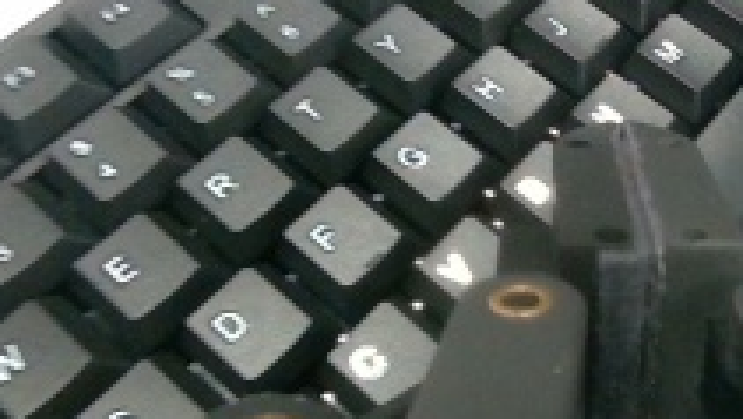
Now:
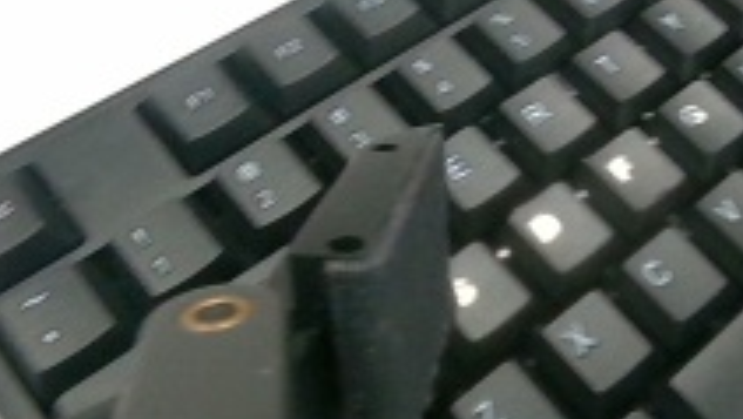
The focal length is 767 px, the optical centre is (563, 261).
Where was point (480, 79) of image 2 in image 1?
[155, 152]
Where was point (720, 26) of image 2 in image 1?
[447, 42]
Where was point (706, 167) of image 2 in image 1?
[433, 217]
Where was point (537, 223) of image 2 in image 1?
[219, 324]
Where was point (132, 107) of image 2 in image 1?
out of view
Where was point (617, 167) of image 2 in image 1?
[321, 236]
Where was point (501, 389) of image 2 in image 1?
out of view
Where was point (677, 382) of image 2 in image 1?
out of view
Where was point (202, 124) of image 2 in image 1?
out of view
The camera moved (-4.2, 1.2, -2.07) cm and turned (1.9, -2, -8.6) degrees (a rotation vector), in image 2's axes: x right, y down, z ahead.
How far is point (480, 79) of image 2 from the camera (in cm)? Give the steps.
Same point in image 1: (155, 152)
Lens distortion: small
With the camera's turn undone = (155, 152) rotated by (-1.9, 2, 8.6) degrees = (209, 123)
Disparity in x = 209 - 480 = -271 px
Pixels from centre = 209 - 563 = -354 px
Depth = (focal length * move right - pixels from centre * move ahead) / disparity = (767 * (-4.2) - (-354) * (-2.07)) / (-271) = (-3221.4 - 732.78) / (-271) = -3954.18 / (-271) = 14.6 cm
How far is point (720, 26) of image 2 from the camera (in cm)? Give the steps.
Same point in image 1: (447, 42)
Lens distortion: small
With the camera's turn undone = (447, 42) rotated by (-1.9, 2, 8.6) degrees = (507, 57)
Disparity in x = 507 - 720 = -213 px
Pixels from centre = 507 - 563 = -56 px
Depth = (focal length * move right - pixels from centre * move ahead) / disparity = (767 * (-4.2) - (-56) * (-2.07)) / (-213) = (-3221.4 - 115.92) / (-213) = -3337.32 / (-213) = 15.7 cm
